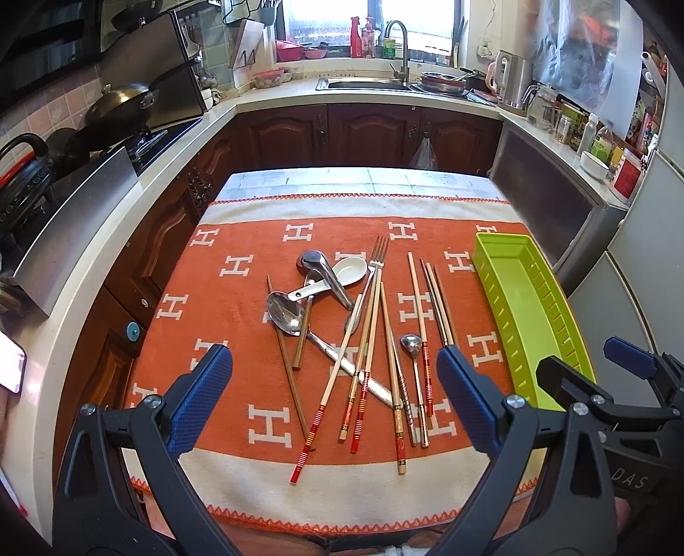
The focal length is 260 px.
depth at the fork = 40cm.
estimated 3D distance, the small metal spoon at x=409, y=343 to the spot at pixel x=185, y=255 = 38cm.
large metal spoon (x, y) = x=284, y=314
